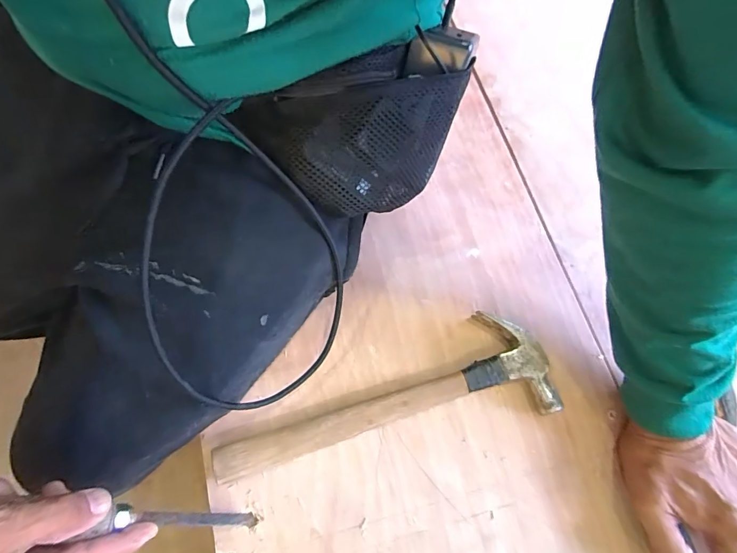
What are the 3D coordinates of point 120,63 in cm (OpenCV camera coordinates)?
(-14.7, -12.6, 23.5)

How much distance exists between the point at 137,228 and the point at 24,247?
139 mm

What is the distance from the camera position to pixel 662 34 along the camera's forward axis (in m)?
0.213

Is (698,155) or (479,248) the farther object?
(479,248)

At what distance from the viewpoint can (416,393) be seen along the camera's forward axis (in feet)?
1.235

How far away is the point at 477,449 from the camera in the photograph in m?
0.384

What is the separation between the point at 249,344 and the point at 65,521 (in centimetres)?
15.5

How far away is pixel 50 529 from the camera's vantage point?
238mm

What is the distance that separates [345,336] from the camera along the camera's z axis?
0.408m

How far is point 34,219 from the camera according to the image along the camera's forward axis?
0.348 metres

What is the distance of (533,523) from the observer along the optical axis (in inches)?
14.49

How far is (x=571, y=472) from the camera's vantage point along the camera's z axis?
38.5 cm

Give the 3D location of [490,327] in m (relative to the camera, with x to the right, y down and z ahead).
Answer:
(0.121, 0.051, 0.421)

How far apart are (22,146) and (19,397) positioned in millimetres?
697

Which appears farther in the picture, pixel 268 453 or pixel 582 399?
pixel 582 399

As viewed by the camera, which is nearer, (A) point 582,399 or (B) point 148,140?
(B) point 148,140

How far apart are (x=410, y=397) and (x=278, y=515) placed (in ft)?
0.499

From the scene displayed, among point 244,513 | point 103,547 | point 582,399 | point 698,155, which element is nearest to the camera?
point 698,155

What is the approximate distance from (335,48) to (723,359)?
34.9 cm

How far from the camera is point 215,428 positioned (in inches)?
14.46

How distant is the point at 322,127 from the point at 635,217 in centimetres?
22.0

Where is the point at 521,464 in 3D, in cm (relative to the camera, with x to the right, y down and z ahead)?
(13.8, 17.1, 38.5)

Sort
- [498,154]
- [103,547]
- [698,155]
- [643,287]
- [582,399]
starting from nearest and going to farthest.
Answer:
1. [698,155]
2. [103,547]
3. [643,287]
4. [582,399]
5. [498,154]
